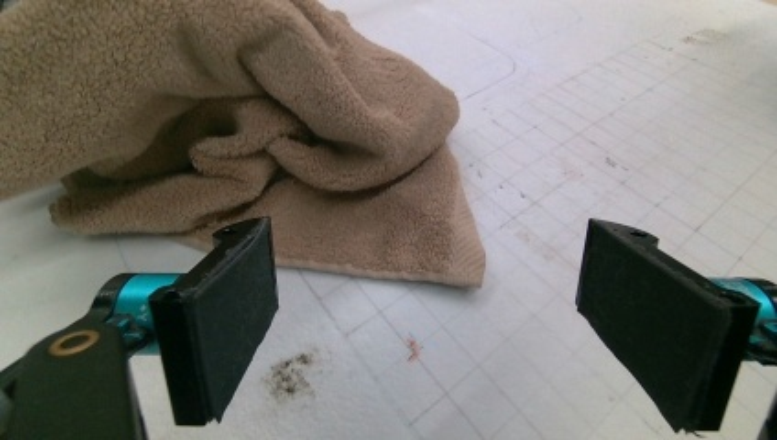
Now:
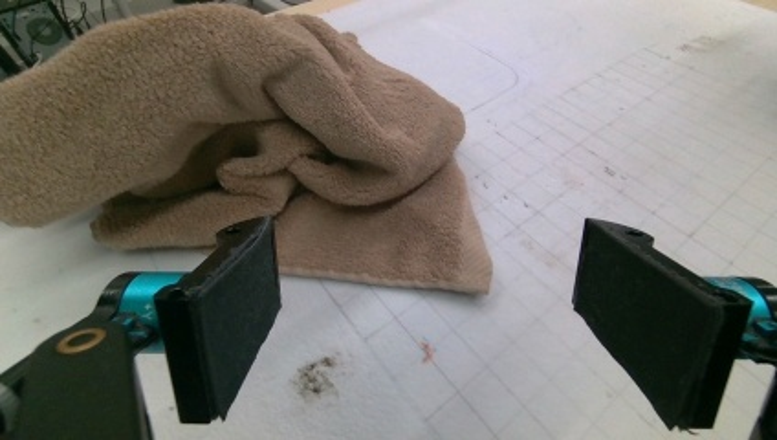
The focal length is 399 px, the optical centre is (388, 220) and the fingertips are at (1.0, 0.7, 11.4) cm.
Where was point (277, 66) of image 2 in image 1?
[253, 34]
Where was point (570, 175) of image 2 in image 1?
[570, 165]
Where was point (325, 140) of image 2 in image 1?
[306, 118]
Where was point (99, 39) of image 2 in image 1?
out of view
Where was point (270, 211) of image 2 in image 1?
[246, 195]
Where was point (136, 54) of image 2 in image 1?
[91, 11]
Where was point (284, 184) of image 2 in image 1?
[263, 166]
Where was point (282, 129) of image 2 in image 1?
[260, 106]
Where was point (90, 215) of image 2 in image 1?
[47, 195]
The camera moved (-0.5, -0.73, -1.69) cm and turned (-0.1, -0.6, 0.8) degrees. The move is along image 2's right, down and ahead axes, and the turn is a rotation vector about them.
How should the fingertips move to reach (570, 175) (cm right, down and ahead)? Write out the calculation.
Same point in image 1: (570, 165)
Lens distortion: small
Corrected for the turn = (570, 165) rotated by (0.1, 0.6, -0.8) degrees = (574, 161)
Disparity in y = 161 - 175 = -14 px
Pixels from centre = 161 - 220 = -59 px
Depth = (focal length * move down - pixels from centre * move ahead) / disparity = (399 * (-0.73) - (-59) * (-1.69)) / (-14) = (-291.27 - 99.71) / (-14) = -390.98 / (-14) = 27.9 cm
Right of the camera = (x - centre x) * depth / focal length = (570 - 388) * 27.9 / 399 = 12.7 cm
Down from the camera = (y - centre y) * depth / focal length = (175 - 220) * 27.9 / 399 = -3.1 cm
Offset = (right, down, depth) - fingertips = (12.7, -3.1, 27.9) - (1.0, 0.7, 11.4) = (11.7, -3.8, 16.5) cm
Between the fingers? no
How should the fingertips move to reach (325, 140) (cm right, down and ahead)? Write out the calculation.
Same point in image 1: (306, 118)
Lens distortion: small
Corrected for the turn = (306, 118) rotated by (0.1, 0.6, -0.8) degrees = (309, 119)
Disparity in y = 119 - 140 = -21 px
Pixels from centre = 119 - 220 = -101 px
Depth = (focal length * move down - pixels from centre * move ahead) / disparity = (399 * (-0.73) - (-101) * (-1.69)) / (-21) = (-291.27 - 170.69) / (-21) = -461.96 / (-21) = 22.0 cm
Right of the camera = (x - centre x) * depth / focal length = (325 - 388) * 22.0 / 399 = -3.5 cm
Down from the camera = (y - centre y) * depth / focal length = (140 - 220) * 22.0 / 399 = -4.4 cm
Offset = (right, down, depth) - fingertips = (-3.5, -4.4, 22.0) - (1.0, 0.7, 11.4) = (-4.5, -5.1, 10.6) cm
Between the fingers? no
